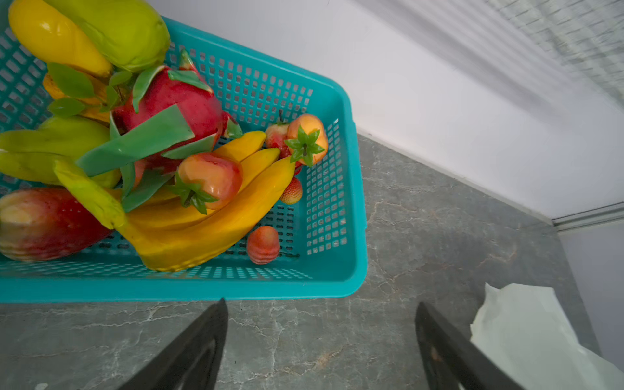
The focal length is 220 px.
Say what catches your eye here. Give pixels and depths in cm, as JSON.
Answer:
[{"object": "fake fruits", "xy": [202, 176], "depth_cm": 20.6}, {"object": "teal basket", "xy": [351, 209], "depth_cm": 24.3}]

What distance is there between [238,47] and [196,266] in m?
0.239

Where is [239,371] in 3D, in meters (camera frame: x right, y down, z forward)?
(-0.082, 0.180, 0.234)

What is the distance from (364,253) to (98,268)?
0.232 metres

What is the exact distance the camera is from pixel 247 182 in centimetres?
26.8

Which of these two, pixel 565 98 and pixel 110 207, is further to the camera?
pixel 565 98

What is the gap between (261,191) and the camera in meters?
0.259

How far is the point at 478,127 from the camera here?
1.427ft

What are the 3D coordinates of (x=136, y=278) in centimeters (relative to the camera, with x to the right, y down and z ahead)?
(-12.5, 5.6, 15.3)

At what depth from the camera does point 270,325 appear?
261 millimetres

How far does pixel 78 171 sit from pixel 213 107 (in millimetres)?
138

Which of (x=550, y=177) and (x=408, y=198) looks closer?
(x=408, y=198)

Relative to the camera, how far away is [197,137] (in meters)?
0.226

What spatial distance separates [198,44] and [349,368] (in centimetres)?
40.9

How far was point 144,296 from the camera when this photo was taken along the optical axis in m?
0.147

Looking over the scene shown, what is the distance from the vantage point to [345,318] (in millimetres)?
298

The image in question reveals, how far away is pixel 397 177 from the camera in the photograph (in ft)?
1.463

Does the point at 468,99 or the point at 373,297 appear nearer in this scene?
the point at 373,297
